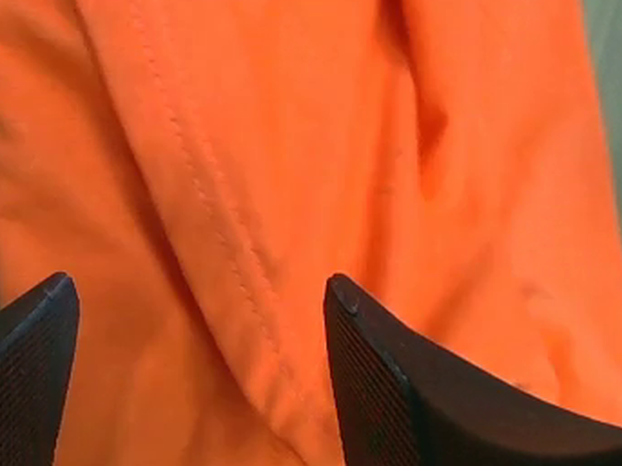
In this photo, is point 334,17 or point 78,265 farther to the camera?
point 334,17

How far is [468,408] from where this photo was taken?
0.082m

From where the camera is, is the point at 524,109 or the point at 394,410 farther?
the point at 524,109

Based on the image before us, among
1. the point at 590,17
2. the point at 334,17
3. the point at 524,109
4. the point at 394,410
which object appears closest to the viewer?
the point at 394,410

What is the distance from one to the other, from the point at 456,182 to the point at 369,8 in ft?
0.208

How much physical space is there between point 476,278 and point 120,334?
11.5 centimetres

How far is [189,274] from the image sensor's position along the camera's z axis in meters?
0.180

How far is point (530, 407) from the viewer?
0.273 ft

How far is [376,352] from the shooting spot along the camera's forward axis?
101 millimetres

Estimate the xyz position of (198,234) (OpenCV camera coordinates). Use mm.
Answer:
(-29, 0, 180)

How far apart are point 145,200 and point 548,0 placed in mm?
183

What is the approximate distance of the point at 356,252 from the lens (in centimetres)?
21.3

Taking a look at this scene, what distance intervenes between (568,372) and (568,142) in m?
0.085

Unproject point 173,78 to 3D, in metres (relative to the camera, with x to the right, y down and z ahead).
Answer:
(-0.035, -0.039, 0.175)

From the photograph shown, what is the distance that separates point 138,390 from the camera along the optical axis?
176 mm

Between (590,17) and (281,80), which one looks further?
(590,17)

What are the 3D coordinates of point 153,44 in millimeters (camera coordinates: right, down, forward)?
(-39, -47, 172)

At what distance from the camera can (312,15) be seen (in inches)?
8.31

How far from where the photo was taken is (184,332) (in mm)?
184

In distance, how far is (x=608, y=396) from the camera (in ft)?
0.870

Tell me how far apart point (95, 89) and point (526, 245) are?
163 mm

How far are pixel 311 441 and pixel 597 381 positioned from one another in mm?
119

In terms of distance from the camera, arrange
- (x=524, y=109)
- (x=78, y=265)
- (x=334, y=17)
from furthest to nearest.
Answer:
(x=524, y=109) > (x=334, y=17) > (x=78, y=265)
